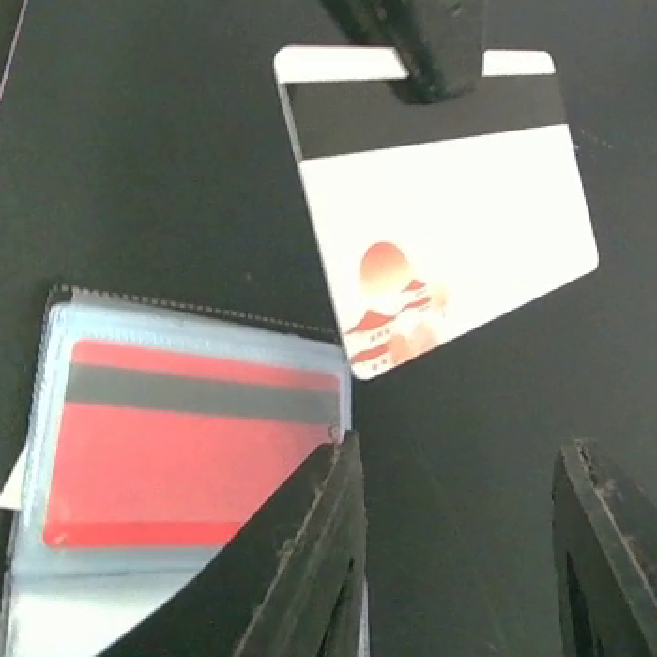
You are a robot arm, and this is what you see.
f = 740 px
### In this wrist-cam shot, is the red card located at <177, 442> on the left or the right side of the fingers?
left

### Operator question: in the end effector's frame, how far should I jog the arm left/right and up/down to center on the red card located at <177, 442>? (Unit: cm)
left 8, down 7

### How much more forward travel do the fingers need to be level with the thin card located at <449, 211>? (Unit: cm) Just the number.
5

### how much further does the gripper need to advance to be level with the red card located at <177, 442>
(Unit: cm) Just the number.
9

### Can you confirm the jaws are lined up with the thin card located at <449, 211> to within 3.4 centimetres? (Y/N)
Y

